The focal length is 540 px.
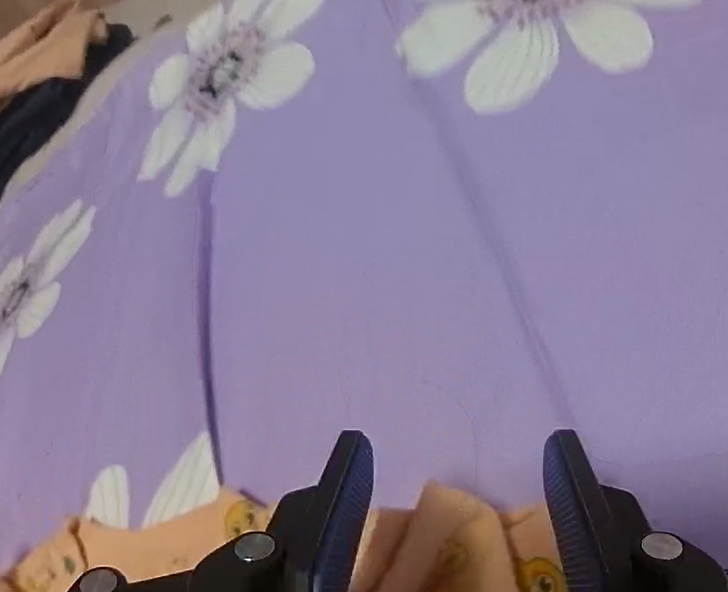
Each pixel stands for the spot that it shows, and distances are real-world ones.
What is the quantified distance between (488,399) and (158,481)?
16.5 centimetres

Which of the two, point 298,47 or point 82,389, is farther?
point 298,47

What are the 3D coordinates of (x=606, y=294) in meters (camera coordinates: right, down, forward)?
(0.090, -0.001, 0.189)

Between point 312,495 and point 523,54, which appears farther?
point 523,54

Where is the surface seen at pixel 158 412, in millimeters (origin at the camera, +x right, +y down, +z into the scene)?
(-111, 60, 271)

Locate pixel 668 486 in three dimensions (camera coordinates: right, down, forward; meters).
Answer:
(0.089, 0.058, 0.136)

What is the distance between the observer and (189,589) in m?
0.070

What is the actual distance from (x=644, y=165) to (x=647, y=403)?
0.120m

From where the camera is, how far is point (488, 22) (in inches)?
13.40

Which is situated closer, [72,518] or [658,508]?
[658,508]

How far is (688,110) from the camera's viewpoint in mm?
225

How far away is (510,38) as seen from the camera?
32.3 centimetres

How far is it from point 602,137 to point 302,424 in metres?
0.195

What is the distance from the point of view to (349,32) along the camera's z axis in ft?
1.324

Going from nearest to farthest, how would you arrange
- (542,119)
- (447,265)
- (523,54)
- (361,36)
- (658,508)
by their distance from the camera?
(658,508)
(447,265)
(542,119)
(523,54)
(361,36)

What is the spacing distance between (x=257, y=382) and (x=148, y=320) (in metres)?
0.126

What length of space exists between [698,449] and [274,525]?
0.419 ft

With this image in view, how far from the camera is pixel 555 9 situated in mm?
319

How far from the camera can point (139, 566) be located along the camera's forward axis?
0.692ft

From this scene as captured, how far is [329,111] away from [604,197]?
0.216 meters

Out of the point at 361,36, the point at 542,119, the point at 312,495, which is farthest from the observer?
the point at 361,36

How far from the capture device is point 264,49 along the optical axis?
1.499ft

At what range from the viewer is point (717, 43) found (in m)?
0.243
